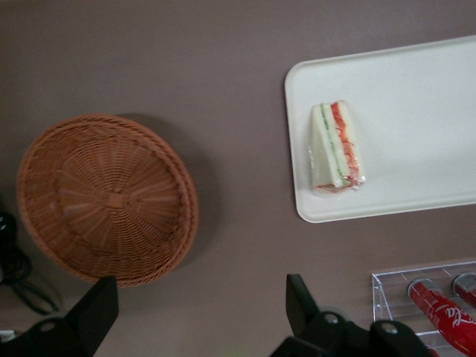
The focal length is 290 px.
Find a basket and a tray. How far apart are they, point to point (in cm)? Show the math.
Basket: pixel (108, 200), depth ~ 50.1 cm
Tray: pixel (409, 96), depth ~ 45.3 cm
Difference in the image plane ~ 52.5 cm
Depth difference = 50.1 - 45.3 = 4.8 cm
Total distance = sqrt(difference in the image plane**2 + depth difference**2) = sqrt(52.5**2 + 4.8**2) = 52.7 cm
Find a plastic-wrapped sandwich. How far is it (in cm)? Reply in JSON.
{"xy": [336, 163], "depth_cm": 40.0}
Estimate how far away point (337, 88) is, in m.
0.45
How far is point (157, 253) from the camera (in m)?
0.51
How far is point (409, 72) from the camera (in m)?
0.44
